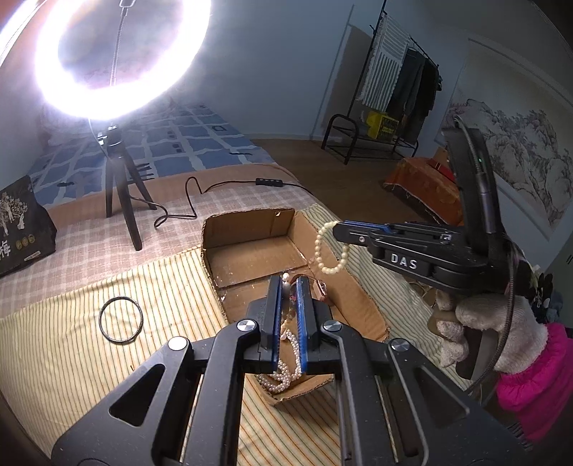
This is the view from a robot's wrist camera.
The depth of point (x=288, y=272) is 0.34 meters.
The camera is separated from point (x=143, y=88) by 0.21 meters.
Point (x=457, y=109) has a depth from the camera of 2.02 meters.
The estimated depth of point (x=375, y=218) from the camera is 1.23 meters.
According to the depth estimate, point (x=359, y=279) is 0.37 meters from the camera.
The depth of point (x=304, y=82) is 1.65 meters.
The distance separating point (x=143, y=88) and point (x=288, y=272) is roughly 0.36 meters.
